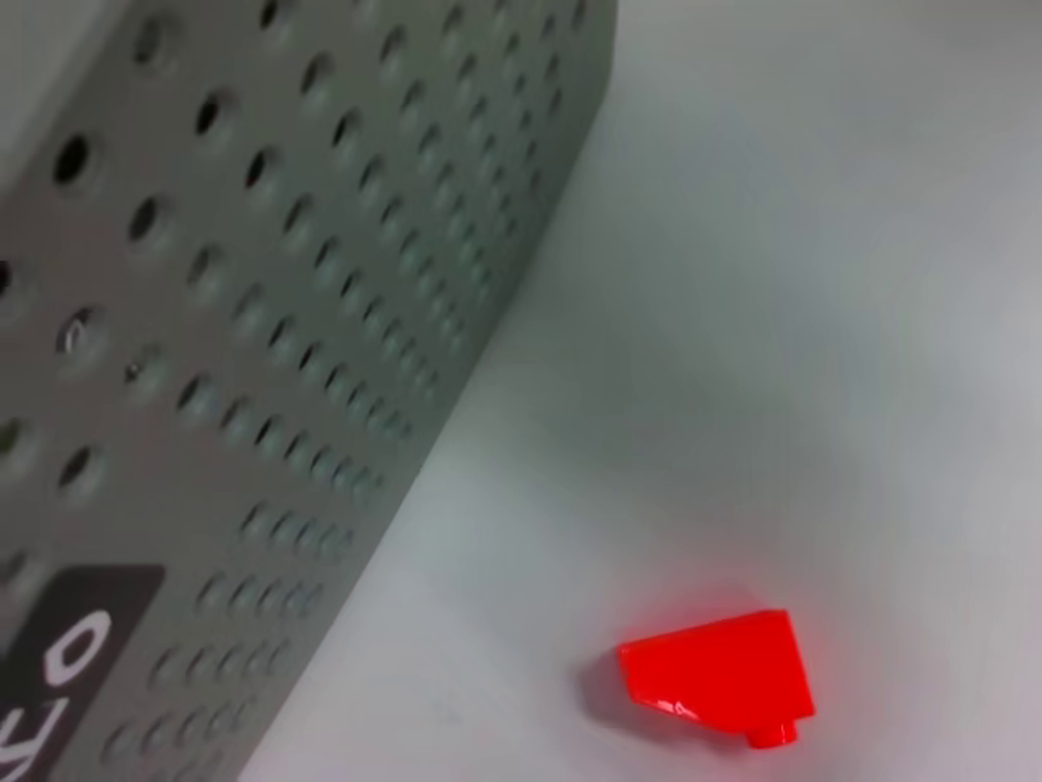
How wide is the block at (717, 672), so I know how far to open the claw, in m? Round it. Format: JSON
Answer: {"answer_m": 0.02}
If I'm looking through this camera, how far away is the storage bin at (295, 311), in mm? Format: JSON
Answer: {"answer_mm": 108}
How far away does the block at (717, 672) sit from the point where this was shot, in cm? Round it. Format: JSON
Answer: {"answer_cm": 18}
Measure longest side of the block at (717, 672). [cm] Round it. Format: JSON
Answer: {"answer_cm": 3}
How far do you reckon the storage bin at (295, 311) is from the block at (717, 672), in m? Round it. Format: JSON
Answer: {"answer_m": 0.11}
